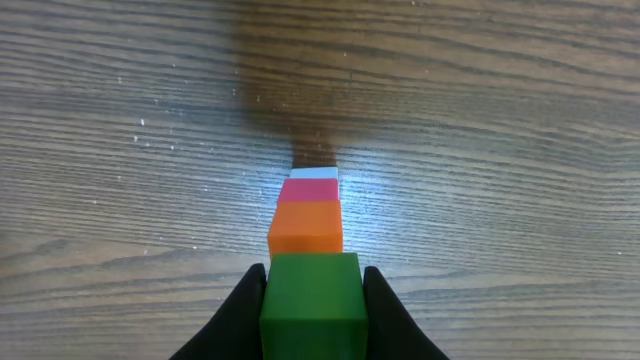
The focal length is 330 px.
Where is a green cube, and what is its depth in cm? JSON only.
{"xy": [311, 290], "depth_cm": 8.3}
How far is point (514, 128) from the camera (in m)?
0.172
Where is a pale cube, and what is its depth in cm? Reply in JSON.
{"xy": [315, 172], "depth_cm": 17.4}
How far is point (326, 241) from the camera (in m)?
0.110
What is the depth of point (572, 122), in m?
0.170
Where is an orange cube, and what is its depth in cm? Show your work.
Location: (304, 229)
Opposite edges: (270, 229), (341, 225)
Size in pixels = sqrt((341 - 270)^2 + (229 - 225)^2) = 71 px
Physical size ≈ 2.5 cm
Depth = focal length * physical size / size in pixels = 330 * 2.5 / 71 = 11.6 cm
